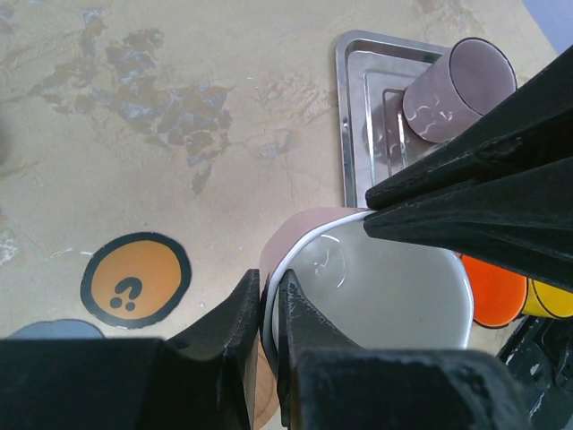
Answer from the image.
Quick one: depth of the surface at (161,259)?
approximately 12.5 in
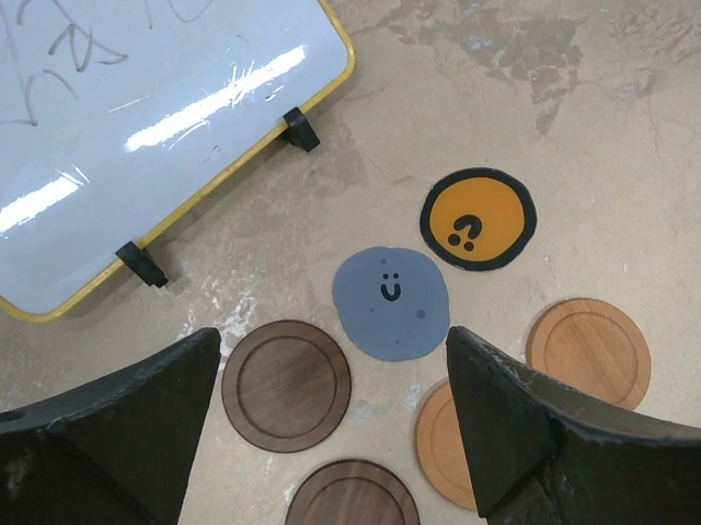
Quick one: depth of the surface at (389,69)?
approximately 14.0 in
